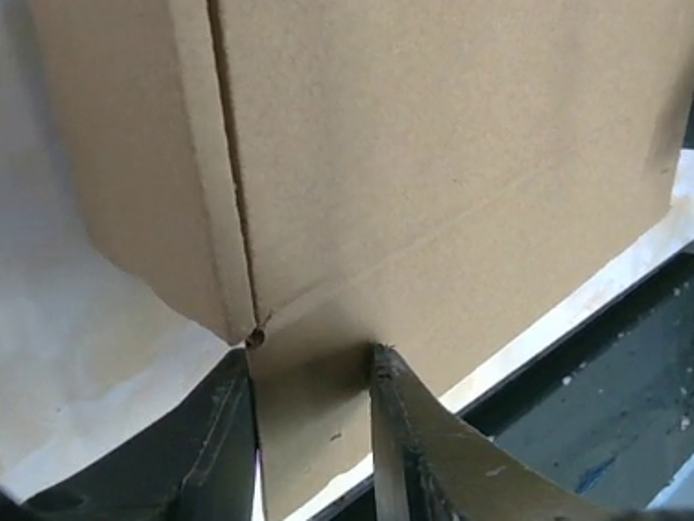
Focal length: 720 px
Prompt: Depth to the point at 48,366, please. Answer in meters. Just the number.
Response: 0.152

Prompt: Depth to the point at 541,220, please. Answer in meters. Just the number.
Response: 0.185

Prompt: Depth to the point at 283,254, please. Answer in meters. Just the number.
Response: 0.118

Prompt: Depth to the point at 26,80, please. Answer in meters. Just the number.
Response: 0.137

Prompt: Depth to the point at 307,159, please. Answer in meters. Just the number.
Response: 0.114

